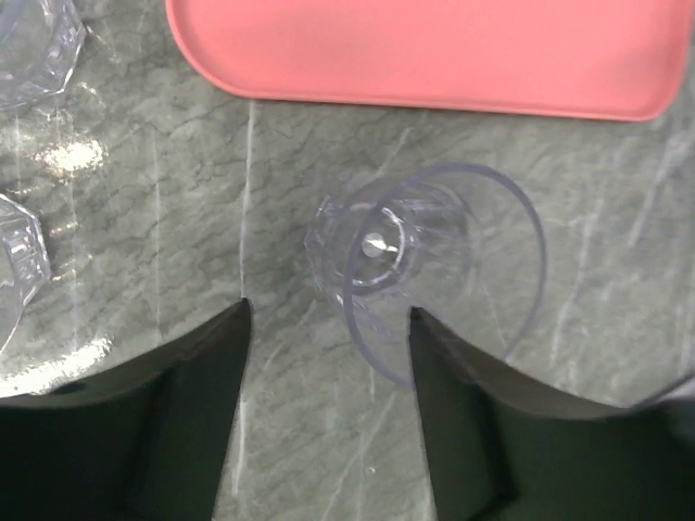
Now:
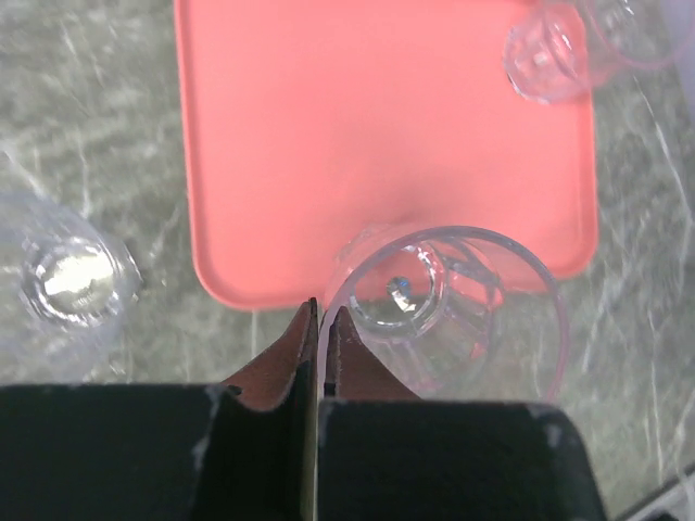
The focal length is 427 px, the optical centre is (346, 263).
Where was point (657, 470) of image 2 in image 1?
[679, 361]
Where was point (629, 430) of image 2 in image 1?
[662, 316]
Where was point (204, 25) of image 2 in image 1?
out of view
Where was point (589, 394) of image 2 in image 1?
[631, 272]
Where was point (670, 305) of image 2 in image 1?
out of view
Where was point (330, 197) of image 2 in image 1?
out of view
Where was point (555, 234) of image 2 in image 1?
[630, 68]
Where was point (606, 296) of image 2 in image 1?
[668, 159]
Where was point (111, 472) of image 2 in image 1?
on the gripper
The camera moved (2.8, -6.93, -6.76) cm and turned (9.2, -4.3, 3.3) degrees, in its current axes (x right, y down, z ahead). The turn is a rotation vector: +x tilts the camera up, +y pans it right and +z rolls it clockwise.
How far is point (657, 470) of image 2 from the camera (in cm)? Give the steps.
Match in image 1: (679, 361)
Lens distortion: small
With the camera's turn undone = (679, 361) rotated by (-9.2, 4.3, -3.3) degrees = (761, 423)
Parallax in x = 761 - 657 = 104 px
Pixels from centre = 761 - 346 = 415 px
Depth = (focal length * move right - pixels from centre * move ahead) / parallax = (427 * 2.8 - 415 * (-6.76)) / 104 = (1195.6 - (-2805.4)) / 104 = 4001 / 104 = 38.5 cm
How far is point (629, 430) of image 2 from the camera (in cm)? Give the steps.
Match in image 1: (662, 316)
Lens distortion: small
With the camera's turn undone = (662, 316) rotated by (-9.2, 4.3, -3.3) degrees = (731, 372)
Parallax in x = 731 - 629 = 102 px
Pixels from centre = 731 - 346 = 385 px
Depth = (focal length * move right - pixels from centre * move ahead) / parallax = (427 * 2.8 - 385 * (-6.76)) / 102 = (1195.6 - (-2602.6)) / 102 = 3798.2 / 102 = 37.2 cm
